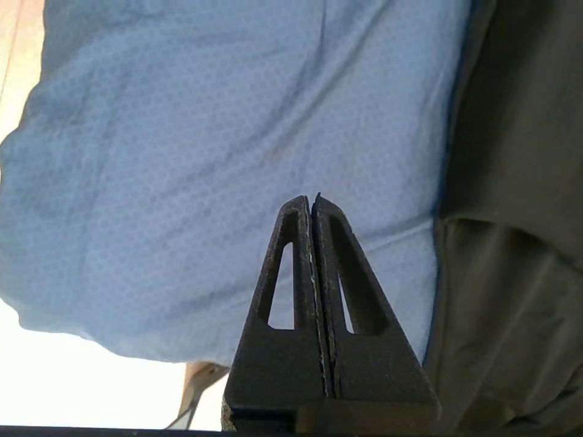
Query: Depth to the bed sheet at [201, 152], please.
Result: Close to 268 millimetres.
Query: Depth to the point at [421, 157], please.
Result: Close to 306 millimetres.
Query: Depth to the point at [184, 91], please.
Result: Close to 259 millimetres.
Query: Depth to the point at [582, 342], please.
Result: Close to 353 millimetres.
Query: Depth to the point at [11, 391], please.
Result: Close to 842 millimetres.
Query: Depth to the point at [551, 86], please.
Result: Close to 295 millimetres.
